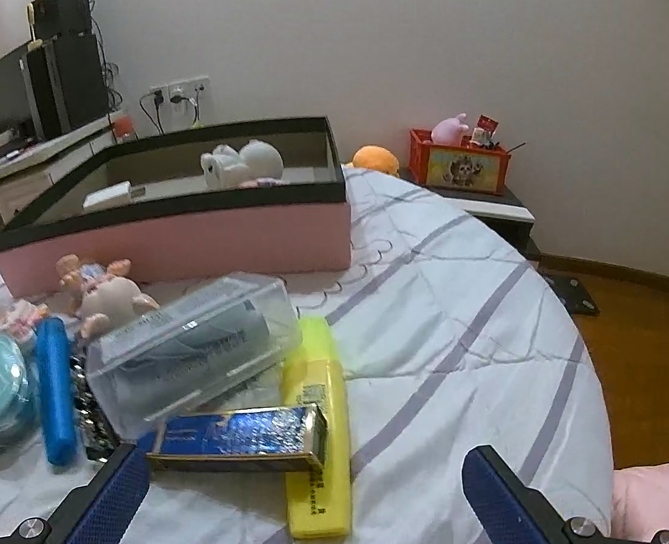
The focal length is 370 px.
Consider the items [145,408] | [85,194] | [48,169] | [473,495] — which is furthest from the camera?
[48,169]

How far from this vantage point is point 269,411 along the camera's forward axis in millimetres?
123

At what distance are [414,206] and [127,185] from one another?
28.3cm

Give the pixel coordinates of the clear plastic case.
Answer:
(195, 344)

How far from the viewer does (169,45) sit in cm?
113.0

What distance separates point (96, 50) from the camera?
1025 millimetres

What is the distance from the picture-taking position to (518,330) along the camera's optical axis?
7.56 inches

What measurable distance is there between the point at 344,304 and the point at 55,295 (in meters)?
0.218

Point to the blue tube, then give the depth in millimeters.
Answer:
(56, 387), 138 millimeters

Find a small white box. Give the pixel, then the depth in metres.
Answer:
(107,192), 0.329 metres

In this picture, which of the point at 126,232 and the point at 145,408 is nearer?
the point at 145,408

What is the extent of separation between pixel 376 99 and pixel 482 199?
51.2cm

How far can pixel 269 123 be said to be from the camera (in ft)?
1.326

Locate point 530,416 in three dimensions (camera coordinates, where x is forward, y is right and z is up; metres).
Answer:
(0.144, 0.091, -0.061)

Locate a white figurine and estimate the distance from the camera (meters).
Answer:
(244,163), 0.306 meters

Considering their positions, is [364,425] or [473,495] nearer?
[473,495]

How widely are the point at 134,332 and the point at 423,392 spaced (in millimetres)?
130

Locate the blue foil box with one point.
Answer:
(238, 436)

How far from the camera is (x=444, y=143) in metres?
1.176

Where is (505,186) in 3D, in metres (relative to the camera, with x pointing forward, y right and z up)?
(1.280, 0.636, 0.341)

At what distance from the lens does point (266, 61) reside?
1.193 meters

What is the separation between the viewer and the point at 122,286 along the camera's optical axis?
183 mm

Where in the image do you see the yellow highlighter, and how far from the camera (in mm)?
[321,509], 106 mm
